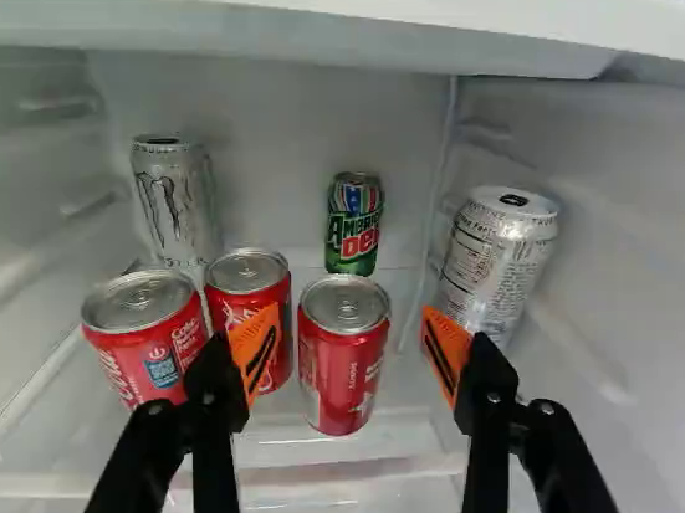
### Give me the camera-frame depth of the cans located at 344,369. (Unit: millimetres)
about 172 millimetres

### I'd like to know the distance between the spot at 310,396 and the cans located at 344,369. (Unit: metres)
about 0.042 metres

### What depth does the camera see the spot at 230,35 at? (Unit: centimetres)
about 9.2 centimetres

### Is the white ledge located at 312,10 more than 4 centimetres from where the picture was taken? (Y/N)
Y

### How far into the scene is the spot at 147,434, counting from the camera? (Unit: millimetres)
about 106 millimetres

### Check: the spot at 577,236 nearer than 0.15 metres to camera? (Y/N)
N

